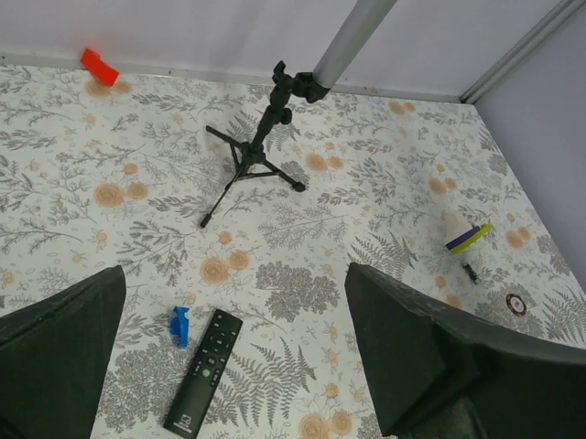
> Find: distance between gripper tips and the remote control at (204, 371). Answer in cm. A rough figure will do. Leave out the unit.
35
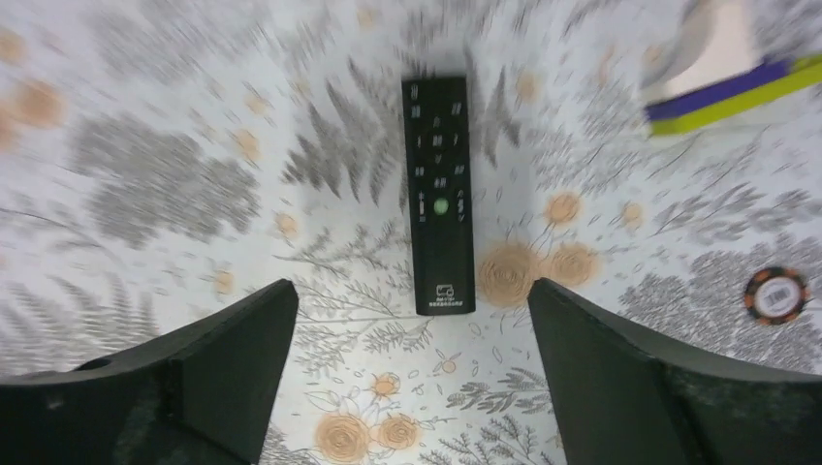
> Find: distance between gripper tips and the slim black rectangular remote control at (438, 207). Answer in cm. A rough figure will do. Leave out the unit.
12
